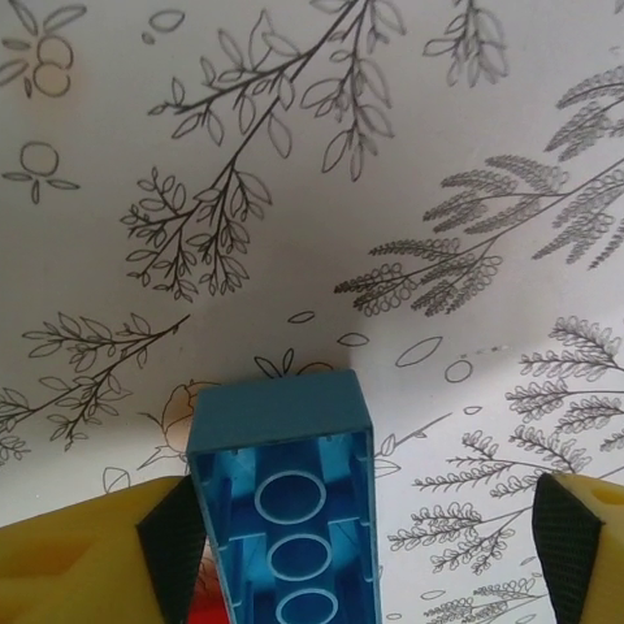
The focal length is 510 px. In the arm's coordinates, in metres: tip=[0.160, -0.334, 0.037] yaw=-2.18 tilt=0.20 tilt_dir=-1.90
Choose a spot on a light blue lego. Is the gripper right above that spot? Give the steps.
Light blue lego: at (284, 501)
Going straight down, the gripper lands at: (368, 495)
Error right in the picture ≈ -0.016 m
Error up in the picture ≈ -0.001 m
Picture right, in the arm's axes = (cos(yaw), sin(yaw)) = (cos(-2.18), sin(-2.18)) = (-0.572, -0.820)
Picture up, in the arm's axes = (-sin(yaw), cos(yaw)) = (0.820, -0.572)
Move = error right * picture right + error up * picture up = -0.016 * (-0.572, -0.820) + (-0.001) * (0.820, -0.572) = (0.008, 0.014) m
New position = tip + move = (0.160, -0.334) + (0.008, 0.014) = (0.168, -0.320) m
Distance to move = sqrt(0.008^2 + 0.014^2) = 0.016 m
Lined up (within 0.02 m)? 0.016 < 0.02, so yes
